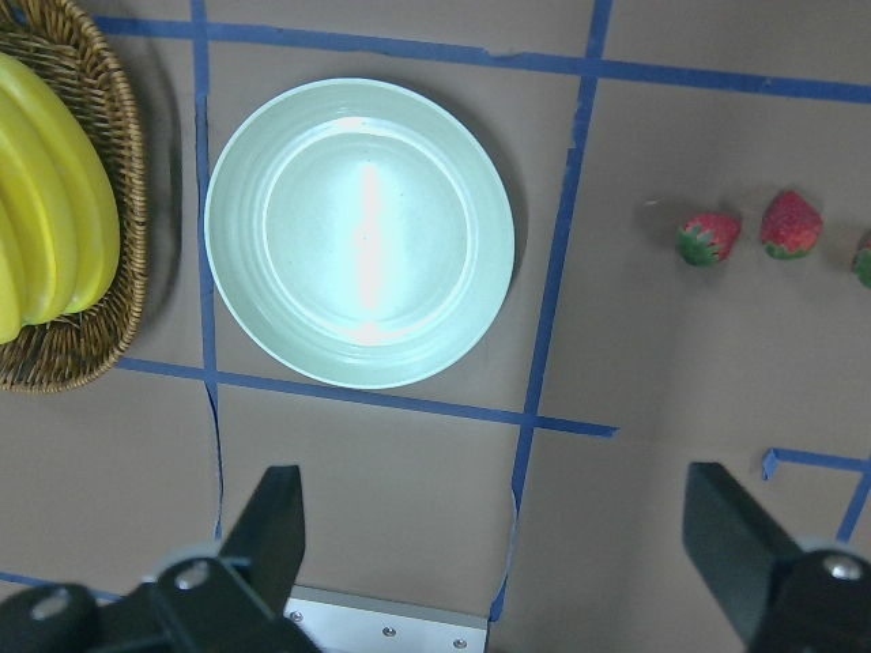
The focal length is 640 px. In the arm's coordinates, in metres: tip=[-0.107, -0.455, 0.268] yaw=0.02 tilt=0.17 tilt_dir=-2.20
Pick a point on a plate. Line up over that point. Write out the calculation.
Plate: pixel (361, 227)
Where the gripper would land: (513, 252)
Offset right in the image ~ -0.099 m
Offset up in the image ~ 0.013 m
Image right, in the arm's axes = (cos(yaw), sin(yaw)) = (cos(0.02), sin(0.02)) = (1.000, 0.020)
Image up, in the arm's axes = (-sin(yaw), cos(yaw)) = (-0.020, 1.000)
Move = offset right * image right + offset up * image up = -0.099 * (1.000, 0.020) + 0.013 * (-0.020, 1.000) = (-0.099, 0.011) m
New position = tip + move = (-0.107, -0.455) + (-0.099, 0.011) = (-0.206, -0.444) m
Length of the move = sqrt((-0.099)**2 + 0.011**2) = 0.100 m
Already lined up (within 0.02 m)? 0.100 >= 0.02, so no
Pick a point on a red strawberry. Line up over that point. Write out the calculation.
Red strawberry: pixel (791, 225)
Where the gripper would land: (513, 252)
Offset right in the image ~ 0.157 m
Offset up in the image ~ 0.019 m
Image right, in the arm's axes = (cos(yaw), sin(yaw)) = (cos(0.02), sin(0.02)) = (1.000, 0.020)
Image up, in the arm's axes = (-sin(yaw), cos(yaw)) = (-0.020, 1.000)
Move = offset right * image right + offset up * image up = 0.157 * (1.000, 0.020) + 0.019 * (-0.020, 1.000) = (0.157, 0.022) m
New position = tip + move = (-0.107, -0.455) + (0.157, 0.022) = (0.050, -0.433) m
Length of the move = sqrt(0.157**2 + 0.022**2) = 0.159 m
Already lined up (within 0.02 m)? 0.159 >= 0.02, so no
